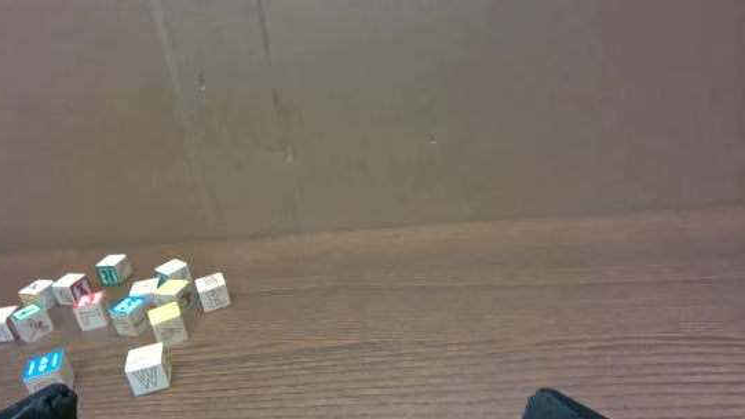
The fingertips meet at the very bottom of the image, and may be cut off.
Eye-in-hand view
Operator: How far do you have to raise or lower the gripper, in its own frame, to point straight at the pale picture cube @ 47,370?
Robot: down 19.3 cm
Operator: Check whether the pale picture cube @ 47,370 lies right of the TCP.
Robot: no
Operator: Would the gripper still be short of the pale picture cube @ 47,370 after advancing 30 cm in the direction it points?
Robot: no
